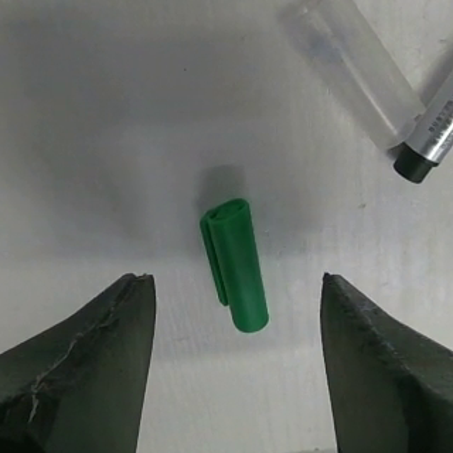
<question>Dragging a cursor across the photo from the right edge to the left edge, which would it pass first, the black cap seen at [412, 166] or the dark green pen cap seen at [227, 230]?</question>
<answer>the black cap</answer>
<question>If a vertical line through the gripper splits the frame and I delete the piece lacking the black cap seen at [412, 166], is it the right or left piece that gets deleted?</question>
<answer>left</answer>
